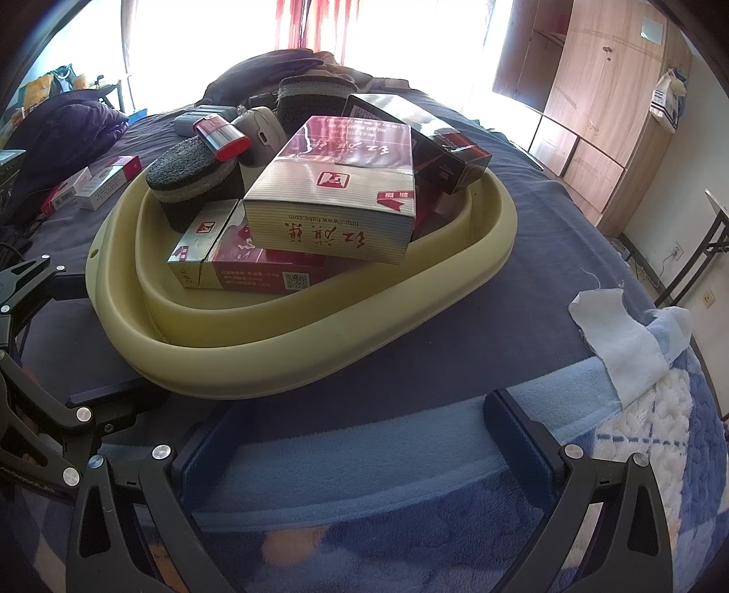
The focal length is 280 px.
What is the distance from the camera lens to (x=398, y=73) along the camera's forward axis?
1.322 m

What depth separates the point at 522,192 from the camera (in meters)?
0.219

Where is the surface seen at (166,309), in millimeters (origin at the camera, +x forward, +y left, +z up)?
(95, 84, -1)

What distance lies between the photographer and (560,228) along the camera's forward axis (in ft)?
0.618

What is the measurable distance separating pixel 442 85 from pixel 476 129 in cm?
168.3

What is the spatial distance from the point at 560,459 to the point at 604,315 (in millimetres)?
118

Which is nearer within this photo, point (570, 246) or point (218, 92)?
point (570, 246)

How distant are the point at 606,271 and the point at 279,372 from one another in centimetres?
22.6

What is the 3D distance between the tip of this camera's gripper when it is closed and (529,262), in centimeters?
12.4

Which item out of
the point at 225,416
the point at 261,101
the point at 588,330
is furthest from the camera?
the point at 261,101

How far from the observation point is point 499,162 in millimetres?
257

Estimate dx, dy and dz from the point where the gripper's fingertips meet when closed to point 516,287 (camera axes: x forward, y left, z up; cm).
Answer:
(1.8, -8.2, 4.8)

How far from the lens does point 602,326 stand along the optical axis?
12.7 centimetres

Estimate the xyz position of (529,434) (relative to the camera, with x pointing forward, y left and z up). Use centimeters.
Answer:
(7.7, -5.3, -4.2)

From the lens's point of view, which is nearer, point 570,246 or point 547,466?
point 547,466

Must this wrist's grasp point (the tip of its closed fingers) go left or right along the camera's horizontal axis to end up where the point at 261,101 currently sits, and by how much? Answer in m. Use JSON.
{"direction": "left", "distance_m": 0.173}

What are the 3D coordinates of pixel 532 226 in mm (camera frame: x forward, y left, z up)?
(186, -123, 62)

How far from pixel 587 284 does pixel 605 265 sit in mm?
45

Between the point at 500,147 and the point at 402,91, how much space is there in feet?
0.900

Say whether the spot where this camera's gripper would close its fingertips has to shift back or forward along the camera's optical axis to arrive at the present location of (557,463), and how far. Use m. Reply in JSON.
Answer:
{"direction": "back", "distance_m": 0.068}

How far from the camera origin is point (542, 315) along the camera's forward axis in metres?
0.135

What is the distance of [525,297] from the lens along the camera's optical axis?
0.142 m

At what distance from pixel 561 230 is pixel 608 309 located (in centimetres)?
8.2

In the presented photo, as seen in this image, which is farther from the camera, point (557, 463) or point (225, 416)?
point (225, 416)

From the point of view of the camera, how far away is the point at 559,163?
4.177ft

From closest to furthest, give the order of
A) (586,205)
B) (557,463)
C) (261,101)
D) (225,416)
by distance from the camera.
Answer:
(557,463) < (225,416) < (261,101) < (586,205)

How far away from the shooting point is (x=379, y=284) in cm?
10.9
